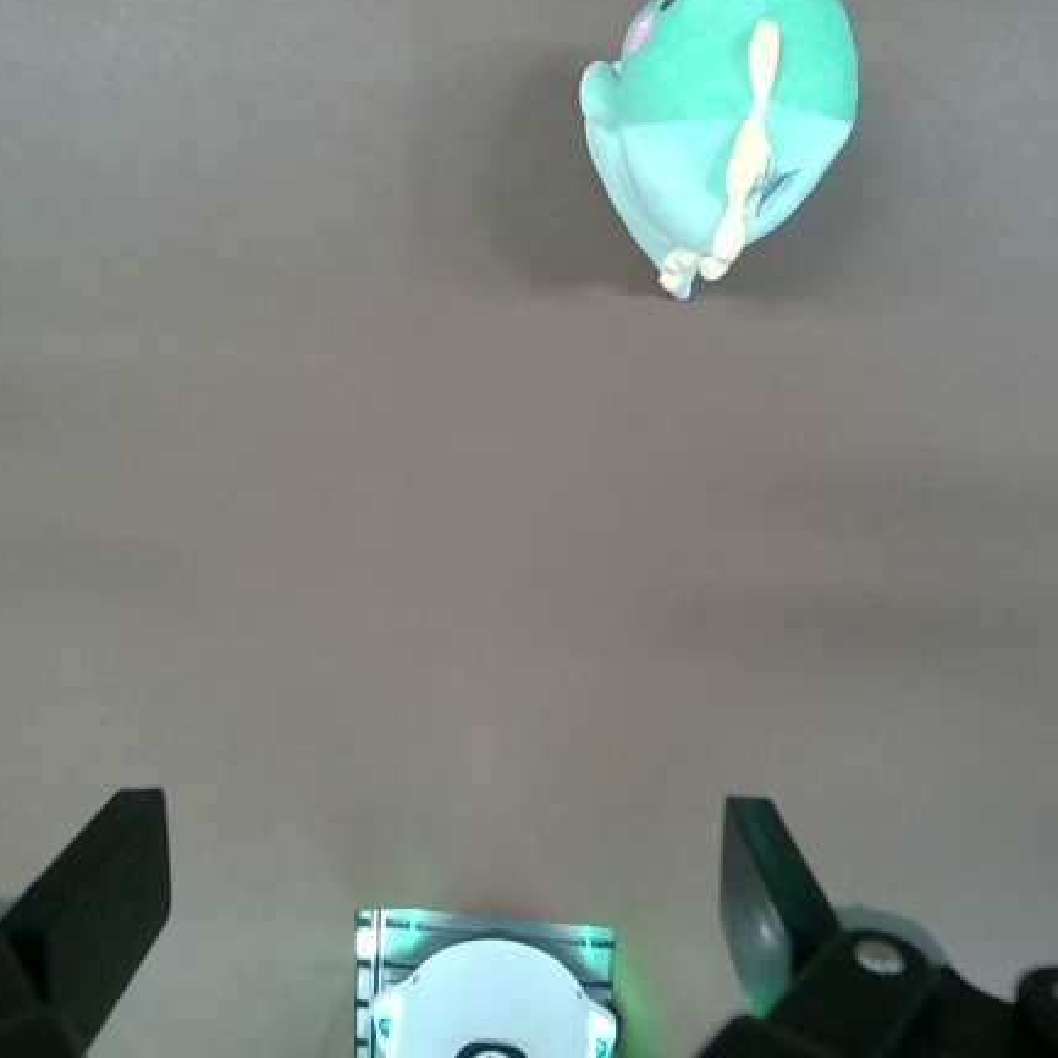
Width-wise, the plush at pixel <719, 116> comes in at 0.108 meters.
